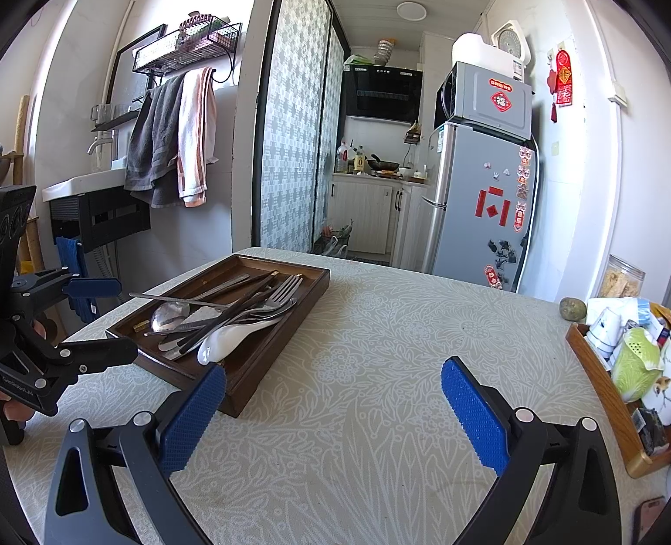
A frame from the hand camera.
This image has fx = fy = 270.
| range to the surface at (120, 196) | 68.0 centimetres |
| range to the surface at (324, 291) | 40.8 centimetres |
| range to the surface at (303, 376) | 23.4 centimetres |
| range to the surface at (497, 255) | 87.8 centimetres |
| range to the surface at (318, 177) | 187.3 centimetres |
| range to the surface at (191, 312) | 27.2 centimetres |
